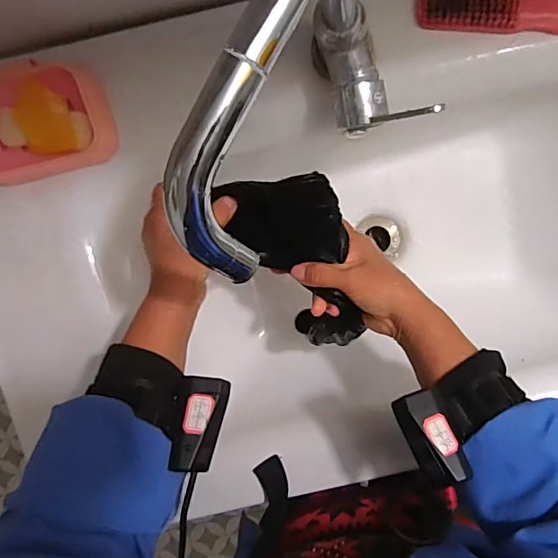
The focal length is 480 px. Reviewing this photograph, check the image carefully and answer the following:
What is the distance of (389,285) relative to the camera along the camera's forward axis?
383 millimetres

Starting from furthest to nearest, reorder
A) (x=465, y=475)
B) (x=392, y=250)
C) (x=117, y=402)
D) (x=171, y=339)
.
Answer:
(x=392, y=250)
(x=171, y=339)
(x=117, y=402)
(x=465, y=475)

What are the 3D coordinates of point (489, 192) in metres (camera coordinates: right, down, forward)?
(0.259, -0.105, 0.555)

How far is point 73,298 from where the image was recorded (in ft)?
1.687

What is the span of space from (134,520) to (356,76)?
368 millimetres

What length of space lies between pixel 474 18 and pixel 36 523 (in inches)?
19.80

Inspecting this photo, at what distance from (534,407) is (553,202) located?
0.293m

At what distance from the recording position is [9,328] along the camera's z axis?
1.663ft

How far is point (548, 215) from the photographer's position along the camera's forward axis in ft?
1.674

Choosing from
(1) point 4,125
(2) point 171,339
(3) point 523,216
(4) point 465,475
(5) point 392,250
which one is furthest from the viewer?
(5) point 392,250

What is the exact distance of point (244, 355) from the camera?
1.953 feet

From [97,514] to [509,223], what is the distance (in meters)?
0.502

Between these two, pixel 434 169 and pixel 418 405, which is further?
pixel 434 169

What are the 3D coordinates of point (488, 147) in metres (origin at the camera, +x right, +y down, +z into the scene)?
(0.247, -0.154, 0.536)

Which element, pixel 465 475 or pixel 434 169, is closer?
pixel 465 475

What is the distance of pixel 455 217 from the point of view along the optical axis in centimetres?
58.6

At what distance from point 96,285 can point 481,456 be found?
400 millimetres

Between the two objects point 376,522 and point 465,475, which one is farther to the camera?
point 376,522

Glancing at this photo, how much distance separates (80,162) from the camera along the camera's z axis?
1.530ft

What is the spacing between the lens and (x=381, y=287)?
384mm

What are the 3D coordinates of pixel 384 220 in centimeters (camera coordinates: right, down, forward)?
(13.5, -7.2, 59.0)

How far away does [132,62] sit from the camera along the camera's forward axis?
1.556 ft

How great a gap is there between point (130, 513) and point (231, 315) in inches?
10.97
